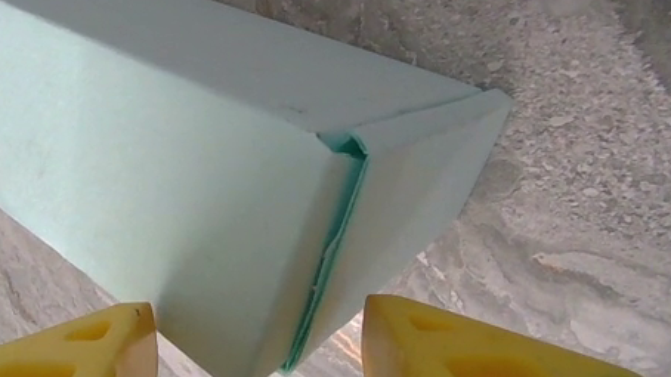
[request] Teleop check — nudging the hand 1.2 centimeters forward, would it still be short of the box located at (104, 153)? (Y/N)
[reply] Y
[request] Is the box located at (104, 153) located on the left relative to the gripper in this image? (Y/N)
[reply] Y
